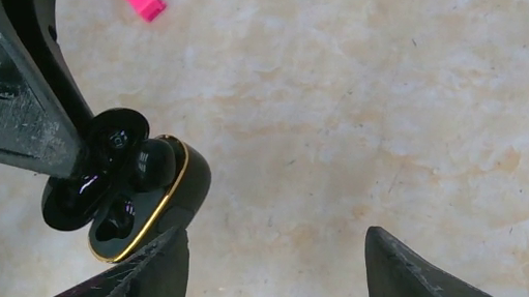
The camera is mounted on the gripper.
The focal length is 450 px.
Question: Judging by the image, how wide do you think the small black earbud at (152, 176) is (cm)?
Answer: Roughly 1.5 cm.

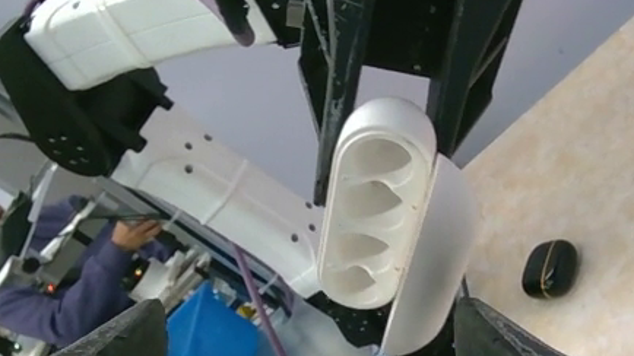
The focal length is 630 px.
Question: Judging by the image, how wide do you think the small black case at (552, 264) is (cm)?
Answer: Roughly 3.9 cm.

